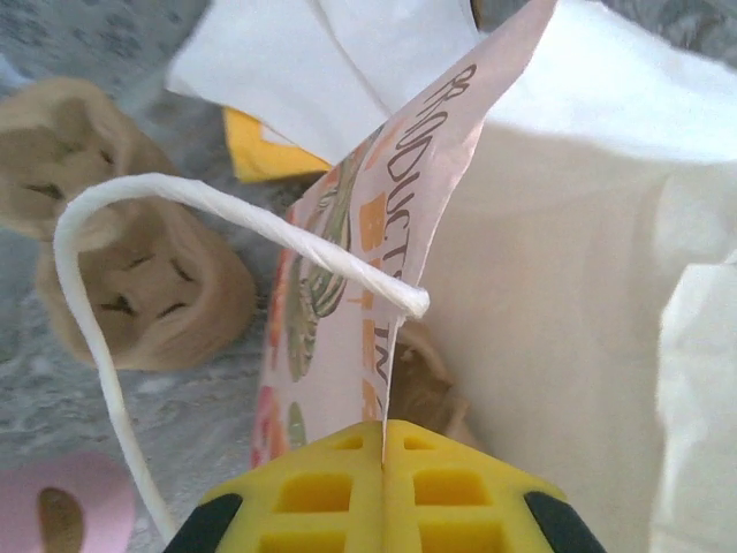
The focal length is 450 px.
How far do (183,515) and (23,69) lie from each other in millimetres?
424

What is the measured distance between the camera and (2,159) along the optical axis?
1.014ft

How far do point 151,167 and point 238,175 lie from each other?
7.0 cm

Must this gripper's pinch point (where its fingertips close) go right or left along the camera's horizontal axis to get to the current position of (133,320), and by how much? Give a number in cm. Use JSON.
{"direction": "left", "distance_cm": 17.3}

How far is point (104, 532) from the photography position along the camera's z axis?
0.338m

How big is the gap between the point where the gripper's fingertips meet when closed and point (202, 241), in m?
0.234

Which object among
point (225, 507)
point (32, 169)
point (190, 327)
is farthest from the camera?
point (32, 169)

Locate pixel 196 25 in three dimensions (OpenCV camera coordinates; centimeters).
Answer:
(-19.9, -28.1, 50.0)

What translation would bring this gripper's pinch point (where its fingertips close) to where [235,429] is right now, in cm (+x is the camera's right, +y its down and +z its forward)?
(-12.2, 9.7, 29.9)

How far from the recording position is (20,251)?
0.440m

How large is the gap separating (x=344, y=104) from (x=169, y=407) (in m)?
0.313

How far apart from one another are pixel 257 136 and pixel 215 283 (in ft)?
0.498

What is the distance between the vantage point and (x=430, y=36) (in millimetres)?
411

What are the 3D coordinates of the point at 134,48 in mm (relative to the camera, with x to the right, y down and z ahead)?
(-253, -240, 471)

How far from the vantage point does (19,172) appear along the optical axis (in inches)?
12.47

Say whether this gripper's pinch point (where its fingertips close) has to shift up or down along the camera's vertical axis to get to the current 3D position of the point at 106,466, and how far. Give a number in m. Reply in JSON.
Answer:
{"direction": "down", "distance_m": 0.123}

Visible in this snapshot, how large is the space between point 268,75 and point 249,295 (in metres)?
0.194

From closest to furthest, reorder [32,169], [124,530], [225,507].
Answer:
[225,507] → [32,169] → [124,530]

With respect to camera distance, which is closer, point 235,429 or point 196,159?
point 235,429

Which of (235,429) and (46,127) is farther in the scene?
(235,429)

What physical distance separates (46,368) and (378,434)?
450 millimetres

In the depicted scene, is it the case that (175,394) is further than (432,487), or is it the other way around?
(175,394)

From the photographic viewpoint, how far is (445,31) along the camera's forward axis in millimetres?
409

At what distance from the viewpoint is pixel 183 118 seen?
1.527 ft

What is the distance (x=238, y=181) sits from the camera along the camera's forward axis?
44.6cm

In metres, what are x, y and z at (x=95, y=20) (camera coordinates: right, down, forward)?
(-0.264, -0.243, 0.423)

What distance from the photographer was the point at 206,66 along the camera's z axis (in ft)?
1.274
